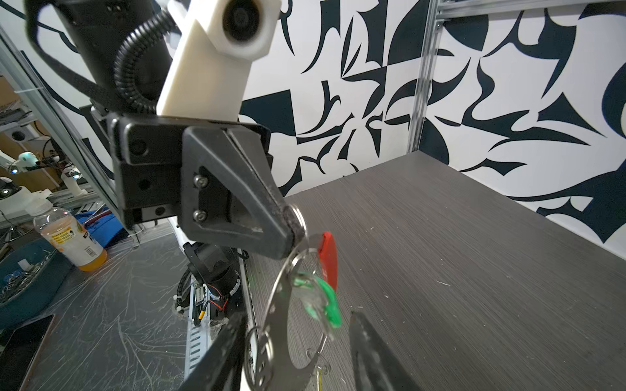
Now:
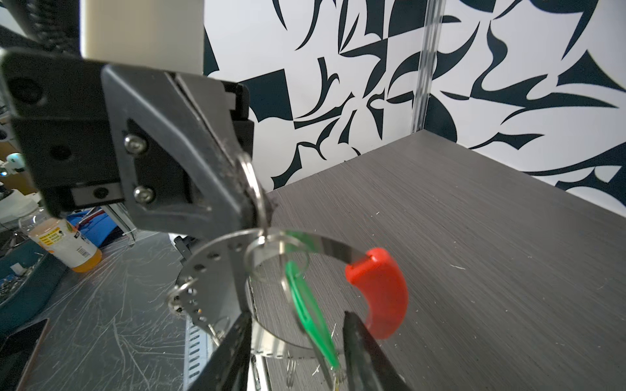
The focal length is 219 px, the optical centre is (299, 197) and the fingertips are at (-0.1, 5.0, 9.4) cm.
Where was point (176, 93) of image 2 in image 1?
[234, 148]
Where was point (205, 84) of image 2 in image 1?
[247, 137]
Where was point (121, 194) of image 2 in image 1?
[175, 212]
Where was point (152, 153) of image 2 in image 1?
[210, 187]
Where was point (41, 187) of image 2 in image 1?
[126, 208]
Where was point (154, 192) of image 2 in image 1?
[206, 214]
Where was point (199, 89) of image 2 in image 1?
[245, 142]
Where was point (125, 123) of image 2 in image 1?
[198, 168]
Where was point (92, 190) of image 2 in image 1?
[155, 208]
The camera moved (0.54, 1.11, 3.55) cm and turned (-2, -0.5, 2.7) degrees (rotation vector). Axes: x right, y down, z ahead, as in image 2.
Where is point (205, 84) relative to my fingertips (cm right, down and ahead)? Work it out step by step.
In image 1: (247, 137)
Lens distortion: small
With the camera's turn undone = (247, 137) rotated by (2, 0.5, -2.7) degrees = (246, 131)
Shift in y = 131 - 84 = 47 px
Pixels from centre = 131 - 197 = -66 px
Depth = (focal length * move down - pixels from centre * move ahead) / shift = (219 * 1.11 - (-66) * 3.55) / 47 = (243.09 - (-234.3)) / 47 = 477.39 / 47 = 10.2 cm
Right of the camera ~ -4.3 cm
Down from the camera ~ -4.9 cm
From the fingertips = (right, down, depth) - fingertips = (-4.3, -4.9, 10.2) - (-0.1, 5.0, 9.4) = (-4.2, -9.9, 0.8) cm
Between the fingers? no
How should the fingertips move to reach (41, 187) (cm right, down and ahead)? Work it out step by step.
In image 1: (126, 208)
Lens distortion: small
With the camera's turn undone = (126, 208) rotated by (2, 0.5, -2.7) degrees = (130, 208)
Shift in x = 130 - 41 = 89 px
Pixels from centre = 130 - 299 = -169 px
Depth = (focal length * move right - pixels from centre * move ahead) / shift = (219 * 0.54 - (-169) * 3.55) / 89 = (118.26 - (-599.95)) / 89 = 718.21 / 89 = 8.1 cm
Right of the camera = (x - centre x) * depth / focal length = (41 - 299) * 8.1 / 219 = -9.5 cm
Down from the camera = (y - centre y) * depth / focal length = (187 - 197) * 8.1 / 219 = -0.4 cm
From the fingertips = (right, down, depth) - fingertips = (-9.5, -0.4, 8.1) - (-0.1, 5.0, 9.4) = (-9.4, -5.4, -1.3) cm
Between the fingers? no
